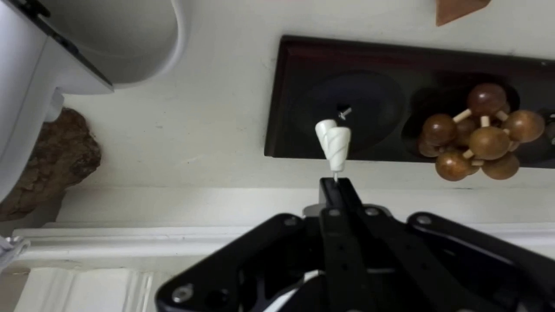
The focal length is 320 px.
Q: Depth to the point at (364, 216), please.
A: 125mm
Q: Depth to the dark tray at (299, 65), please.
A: 205mm
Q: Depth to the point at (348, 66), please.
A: 209mm
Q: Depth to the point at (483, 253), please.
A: 102mm
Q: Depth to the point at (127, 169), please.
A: 299mm
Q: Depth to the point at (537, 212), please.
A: 360mm
